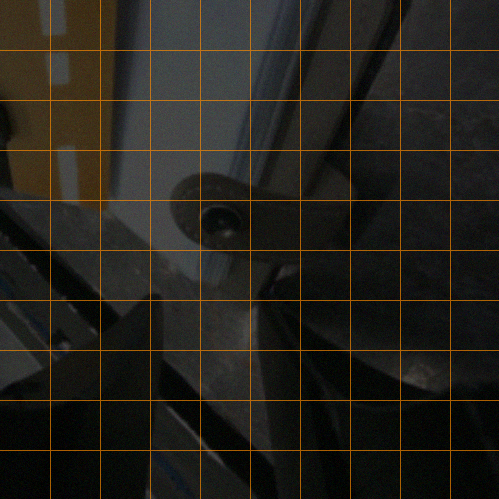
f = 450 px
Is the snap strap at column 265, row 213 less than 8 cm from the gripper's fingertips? yes
